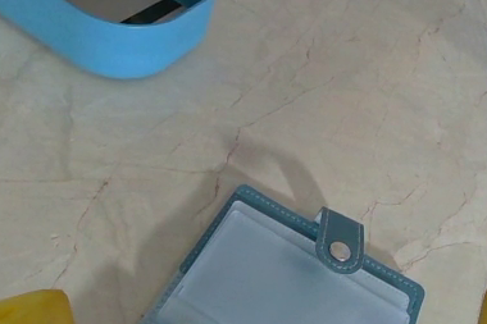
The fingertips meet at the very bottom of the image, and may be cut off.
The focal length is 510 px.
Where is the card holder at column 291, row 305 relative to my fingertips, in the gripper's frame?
Right: 0.8 centimeters, down: 8.9 centimeters, forward: 9.0 centimeters

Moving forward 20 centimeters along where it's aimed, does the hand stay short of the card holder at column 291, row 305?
No

